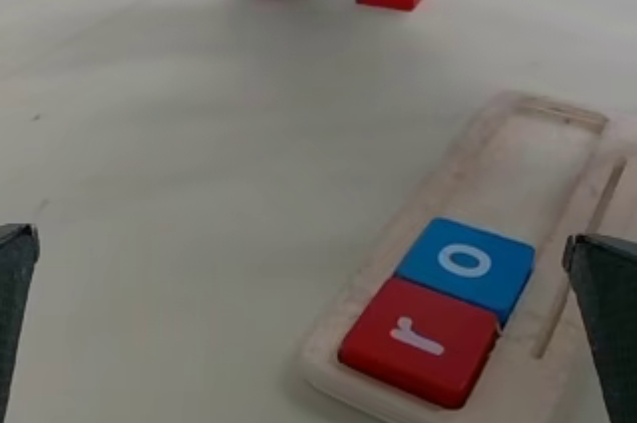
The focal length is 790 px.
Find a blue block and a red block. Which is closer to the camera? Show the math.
Blue block: at (472, 264), depth ≈ 20.4 cm
Red block: at (418, 342), depth ≈ 18.2 cm
Compare the depths: 18.2 < 20.4
Answer: red block
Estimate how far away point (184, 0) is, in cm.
38.5
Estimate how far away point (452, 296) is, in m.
0.195
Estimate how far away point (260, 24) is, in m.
0.358
